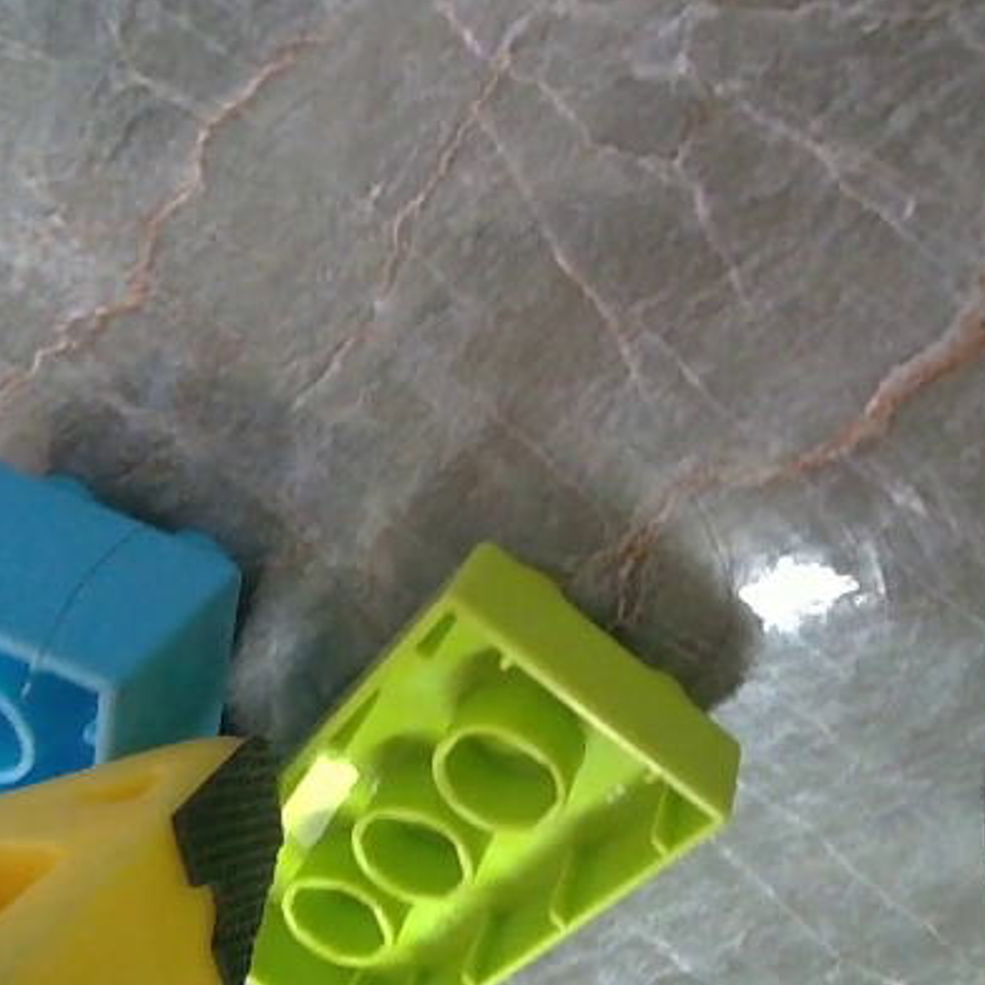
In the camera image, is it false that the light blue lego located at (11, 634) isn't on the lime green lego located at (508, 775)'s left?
yes
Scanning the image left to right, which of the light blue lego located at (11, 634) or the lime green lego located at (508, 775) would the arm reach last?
the lime green lego
